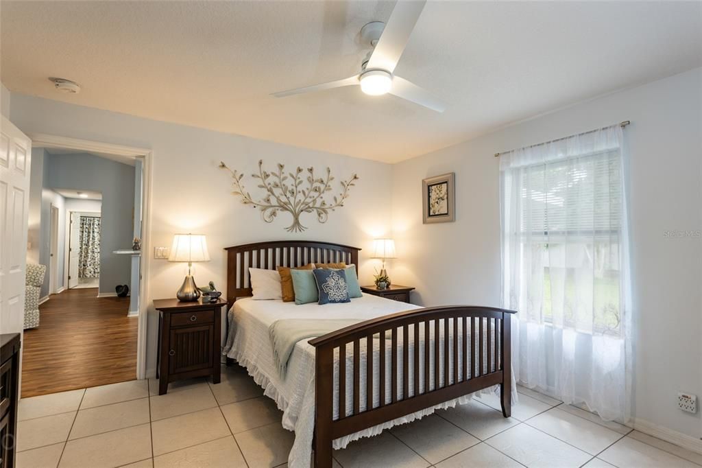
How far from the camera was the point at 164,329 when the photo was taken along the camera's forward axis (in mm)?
2945

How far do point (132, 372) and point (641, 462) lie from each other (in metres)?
4.19

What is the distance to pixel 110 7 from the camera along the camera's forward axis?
176 cm

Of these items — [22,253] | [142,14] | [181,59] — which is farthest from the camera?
[22,253]

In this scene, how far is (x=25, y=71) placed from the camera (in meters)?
2.42

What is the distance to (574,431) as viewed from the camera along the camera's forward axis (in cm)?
242

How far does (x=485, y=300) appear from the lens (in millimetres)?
3625

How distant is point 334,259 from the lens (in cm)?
439

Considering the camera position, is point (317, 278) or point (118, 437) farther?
point (317, 278)

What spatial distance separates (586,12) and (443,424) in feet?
8.94

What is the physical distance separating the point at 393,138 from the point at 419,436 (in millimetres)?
2940

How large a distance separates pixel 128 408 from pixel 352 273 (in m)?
2.33

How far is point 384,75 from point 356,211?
287cm

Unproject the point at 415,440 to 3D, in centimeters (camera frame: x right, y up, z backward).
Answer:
(44, -140, -228)

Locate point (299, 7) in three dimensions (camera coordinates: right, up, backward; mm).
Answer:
(-268, 1170, -1744)

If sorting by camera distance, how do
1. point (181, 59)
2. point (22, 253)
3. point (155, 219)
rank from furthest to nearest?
1. point (155, 219)
2. point (22, 253)
3. point (181, 59)

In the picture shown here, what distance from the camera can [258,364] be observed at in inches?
106

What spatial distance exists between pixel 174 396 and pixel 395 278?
3.05 metres

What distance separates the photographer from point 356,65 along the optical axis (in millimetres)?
2295

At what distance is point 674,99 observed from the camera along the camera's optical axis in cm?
238

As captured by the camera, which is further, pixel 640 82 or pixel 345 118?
pixel 345 118

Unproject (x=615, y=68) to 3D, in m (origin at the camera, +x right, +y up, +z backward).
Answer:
(1.82, 1.13, -2.32)

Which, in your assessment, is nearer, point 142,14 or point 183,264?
point 142,14
